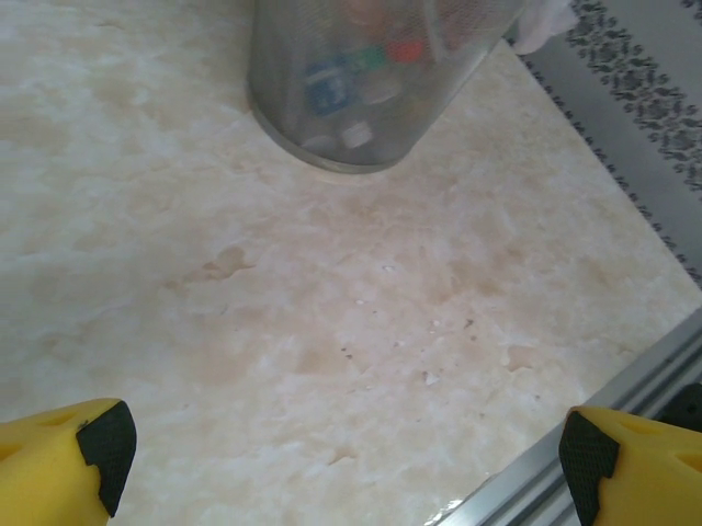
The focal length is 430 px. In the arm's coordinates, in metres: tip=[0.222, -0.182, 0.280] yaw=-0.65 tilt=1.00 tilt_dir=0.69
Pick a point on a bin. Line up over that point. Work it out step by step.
Bin: pixel (352, 77)
Where the gripper would land: (224, 478)
Offset right in the picture ≈ 0.049 m
Offset up in the picture ≈ 0.296 m
Picture right, in the arm's axes = (cos(yaw), sin(yaw)) = (cos(-0.65), sin(-0.65)) = (0.796, -0.605)
Picture up, in the arm's axes = (-sin(yaw), cos(yaw)) = (0.605, 0.796)
Move = offset right × picture right + offset up × picture up = 0.049 × (0.796, -0.605) + 0.296 × (0.605, 0.796) = (0.218, 0.206) m
Target = tip + move = (0.222, -0.182) + (0.218, 0.206) = (0.440, 0.024) m
Length of the move = √(0.218² + 0.206²) = 0.300 m
Already lined up (within 0.02 m)? 0.300 ≥ 0.02, so no
